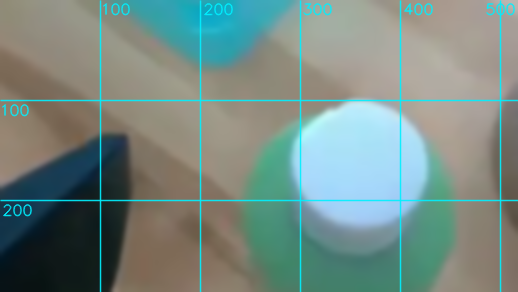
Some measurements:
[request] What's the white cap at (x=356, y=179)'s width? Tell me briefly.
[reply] A grasp on the white cap at (x=356, y=179) requires a jaw opening of about 26 millimeters.
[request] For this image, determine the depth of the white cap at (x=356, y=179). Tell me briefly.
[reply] The white cap at (x=356, y=179) has a depth from the camera of 135 millimeters.
